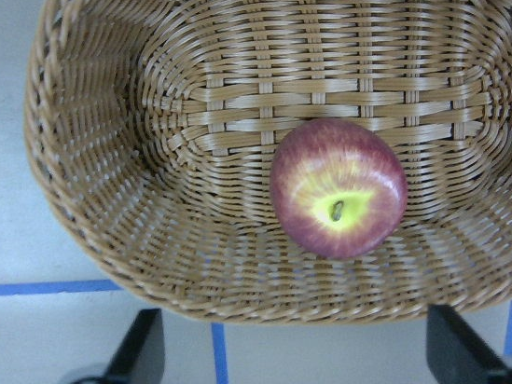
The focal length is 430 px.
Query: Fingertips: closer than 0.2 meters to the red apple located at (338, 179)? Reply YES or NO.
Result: YES
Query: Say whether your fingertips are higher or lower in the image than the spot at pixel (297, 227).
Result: lower
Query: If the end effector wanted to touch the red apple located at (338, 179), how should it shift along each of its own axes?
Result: right by 0.030 meters; up by 0.039 meters; forward by 0.079 meters
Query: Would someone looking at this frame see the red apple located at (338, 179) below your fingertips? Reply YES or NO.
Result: NO
